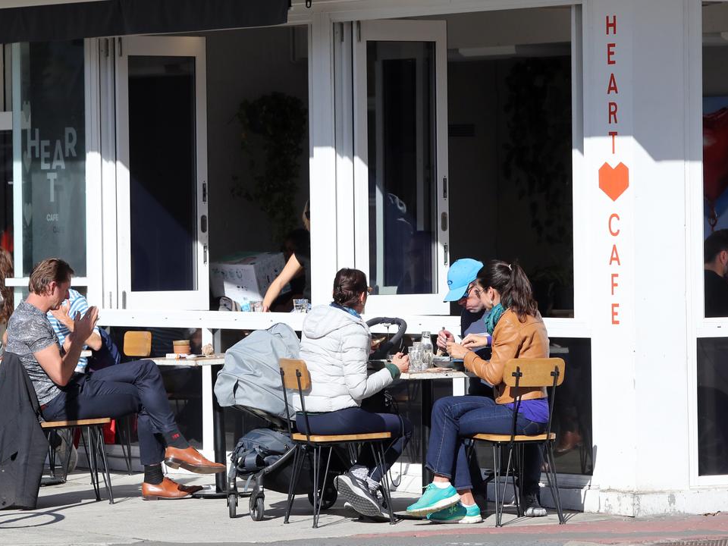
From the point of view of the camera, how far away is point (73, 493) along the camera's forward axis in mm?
15577

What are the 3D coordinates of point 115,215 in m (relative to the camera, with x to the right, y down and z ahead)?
(-1.72, -0.40, 17.35)

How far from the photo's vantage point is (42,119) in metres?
17.7

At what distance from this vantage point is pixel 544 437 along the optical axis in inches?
511

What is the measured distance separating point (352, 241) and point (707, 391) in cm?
300

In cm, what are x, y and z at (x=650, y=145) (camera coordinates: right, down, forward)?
(156, -69, 1358)

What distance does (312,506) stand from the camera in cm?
1447

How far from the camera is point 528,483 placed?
44.7 ft

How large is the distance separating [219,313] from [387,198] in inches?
57.7

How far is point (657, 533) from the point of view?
495 inches

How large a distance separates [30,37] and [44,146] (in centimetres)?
161

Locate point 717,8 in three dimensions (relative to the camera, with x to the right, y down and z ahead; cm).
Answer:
(202, -151, 1428)

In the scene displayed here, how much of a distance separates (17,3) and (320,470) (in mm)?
4446

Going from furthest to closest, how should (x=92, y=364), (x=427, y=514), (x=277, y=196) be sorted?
(x=277, y=196) > (x=92, y=364) > (x=427, y=514)

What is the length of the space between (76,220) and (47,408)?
3586 mm

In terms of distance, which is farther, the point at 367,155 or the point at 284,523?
the point at 367,155

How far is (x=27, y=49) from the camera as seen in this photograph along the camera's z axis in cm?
1779

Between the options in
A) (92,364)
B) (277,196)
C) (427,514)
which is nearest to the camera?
(427,514)

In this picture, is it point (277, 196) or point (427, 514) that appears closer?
point (427, 514)

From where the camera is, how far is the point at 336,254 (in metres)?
16.0

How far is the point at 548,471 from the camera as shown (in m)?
14.1

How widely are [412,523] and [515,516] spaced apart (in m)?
0.64

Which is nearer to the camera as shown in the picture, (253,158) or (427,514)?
(427,514)
